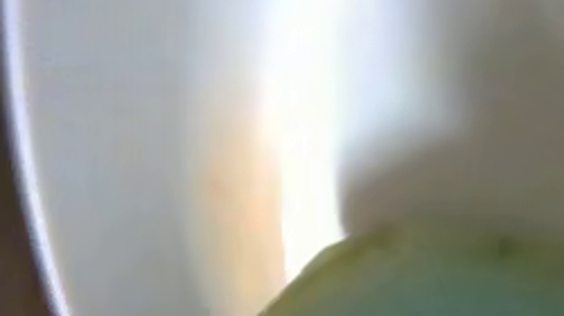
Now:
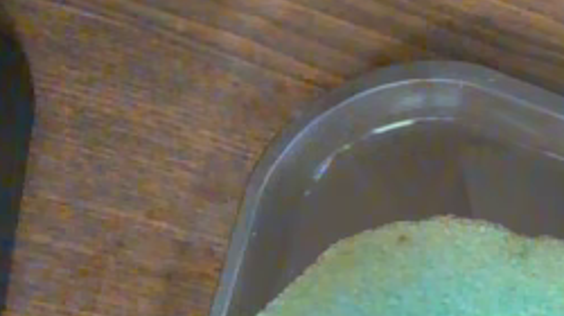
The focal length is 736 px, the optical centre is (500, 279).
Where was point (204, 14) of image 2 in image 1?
out of view
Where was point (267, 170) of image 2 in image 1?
out of view
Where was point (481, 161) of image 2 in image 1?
out of view
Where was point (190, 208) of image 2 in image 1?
out of view
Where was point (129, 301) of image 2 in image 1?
out of view
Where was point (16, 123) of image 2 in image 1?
out of view
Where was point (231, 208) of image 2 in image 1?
out of view
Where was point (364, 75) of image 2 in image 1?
out of view
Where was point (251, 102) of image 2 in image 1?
out of view
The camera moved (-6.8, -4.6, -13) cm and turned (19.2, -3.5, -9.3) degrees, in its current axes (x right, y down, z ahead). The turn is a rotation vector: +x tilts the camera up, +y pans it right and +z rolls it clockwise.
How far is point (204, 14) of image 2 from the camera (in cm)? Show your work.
Same point in image 1: out of view, so can't triangulate
Depth ≈ 17.6 cm
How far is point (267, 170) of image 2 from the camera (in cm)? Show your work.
Same point in image 1: out of view, so can't triangulate
Depth ≈ 17.3 cm
